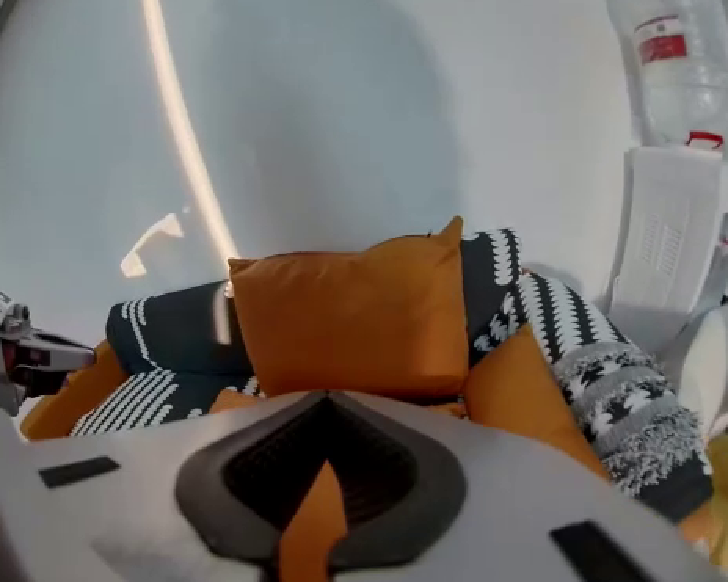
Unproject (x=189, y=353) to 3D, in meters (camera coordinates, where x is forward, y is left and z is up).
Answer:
(0.685, 0.600, -0.231)

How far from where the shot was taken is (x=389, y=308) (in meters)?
0.41

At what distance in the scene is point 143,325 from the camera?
0.68 metres

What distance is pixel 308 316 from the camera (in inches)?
17.45

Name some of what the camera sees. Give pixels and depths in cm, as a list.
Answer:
- upright cushion [347, 308]: 42.7 cm

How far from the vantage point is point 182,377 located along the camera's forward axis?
2.322 feet

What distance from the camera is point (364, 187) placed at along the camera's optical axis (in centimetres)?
52.5

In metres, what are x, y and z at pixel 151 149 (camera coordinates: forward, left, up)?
(0.449, 0.603, 0.404)

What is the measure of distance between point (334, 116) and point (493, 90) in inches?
14.44

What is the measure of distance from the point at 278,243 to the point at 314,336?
296mm

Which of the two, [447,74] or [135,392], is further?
[135,392]

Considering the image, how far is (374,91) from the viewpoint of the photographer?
0.41 meters

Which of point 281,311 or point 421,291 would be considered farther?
point 281,311

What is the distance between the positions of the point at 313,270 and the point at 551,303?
48.6cm

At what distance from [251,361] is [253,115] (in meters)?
0.60

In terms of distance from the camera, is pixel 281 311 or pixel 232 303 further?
pixel 232 303

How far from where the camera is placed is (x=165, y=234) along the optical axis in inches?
23.03

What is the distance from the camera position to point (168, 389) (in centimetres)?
64.8
